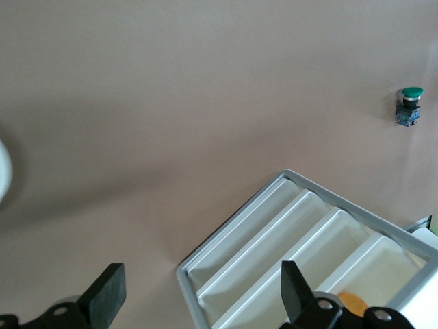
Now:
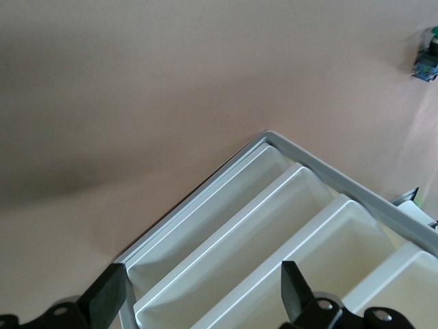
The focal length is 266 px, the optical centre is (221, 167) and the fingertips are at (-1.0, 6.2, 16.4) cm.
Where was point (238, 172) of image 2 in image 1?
[265, 199]
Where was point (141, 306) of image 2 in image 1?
[199, 294]
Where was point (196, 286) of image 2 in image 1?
[238, 282]
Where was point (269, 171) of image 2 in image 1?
[288, 197]
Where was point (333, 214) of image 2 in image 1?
[329, 219]
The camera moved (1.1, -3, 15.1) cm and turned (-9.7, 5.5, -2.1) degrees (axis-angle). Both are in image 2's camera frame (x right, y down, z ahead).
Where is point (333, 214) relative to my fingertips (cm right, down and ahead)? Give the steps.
Match in image 1: (329, 219)
Lens distortion: small
With the camera's turn undone = (329, 219) rotated by (9.7, -5.5, 2.1) degrees = (297, 176)
Parallax in y = 176 - 214 = -38 px
Pixels from centre = 176 - 167 = 9 px
Depth = (focal length · move down - pixels from centre · move ahead) / parallax = (266 · (-3) - 9 · 15.1) / (-38) = (-798 - 135.9) / (-38) = -933.9 / (-38) = 24.6 cm
Right of the camera = (x - centre x) · depth / focal length = (333 - 221) · 24.6 / 266 = 10.4 cm
Down from the camera = (y - centre y) · depth / focal length = (214 - 167) · 24.6 / 266 = 4.3 cm
Offset = (right, down, depth) - fingertips = (10.4, 4.3, 24.6) - (-1.0, 6.2, 16.4) = (11.4, -1.9, 8.2) cm
Between the fingers? no
